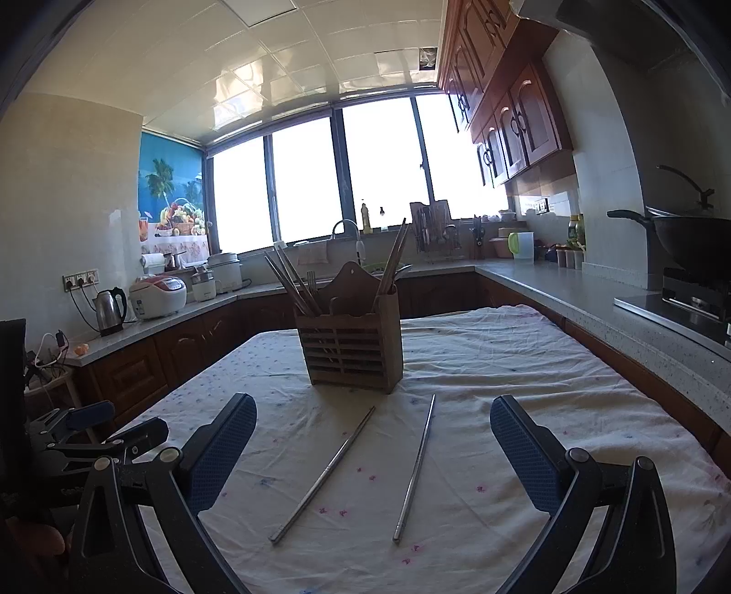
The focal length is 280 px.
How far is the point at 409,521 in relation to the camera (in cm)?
17.3

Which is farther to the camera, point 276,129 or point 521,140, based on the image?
point 276,129

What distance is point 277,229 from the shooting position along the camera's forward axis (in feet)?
7.360

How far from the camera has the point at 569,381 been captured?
308mm

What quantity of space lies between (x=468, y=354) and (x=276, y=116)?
8.484 ft

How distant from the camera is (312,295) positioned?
0.453 m

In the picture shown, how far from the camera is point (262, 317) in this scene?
1.636 m

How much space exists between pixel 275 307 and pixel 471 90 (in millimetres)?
1725

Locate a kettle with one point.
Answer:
(110,311)

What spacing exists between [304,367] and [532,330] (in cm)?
46.8

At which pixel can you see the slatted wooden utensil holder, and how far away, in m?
[352, 352], 0.395 m

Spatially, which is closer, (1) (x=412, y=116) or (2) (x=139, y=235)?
(2) (x=139, y=235)

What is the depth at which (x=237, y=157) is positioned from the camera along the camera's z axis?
2.130m

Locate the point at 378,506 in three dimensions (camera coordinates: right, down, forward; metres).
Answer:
(0.006, 0.159, 0.193)

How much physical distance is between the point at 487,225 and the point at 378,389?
1.744 m

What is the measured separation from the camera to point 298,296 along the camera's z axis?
0.421 m

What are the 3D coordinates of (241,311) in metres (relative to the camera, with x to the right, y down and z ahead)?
(-0.819, -0.013, 1.651)

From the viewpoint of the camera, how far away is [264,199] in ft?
7.217

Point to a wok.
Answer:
[690,233]

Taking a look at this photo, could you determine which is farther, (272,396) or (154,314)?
(154,314)
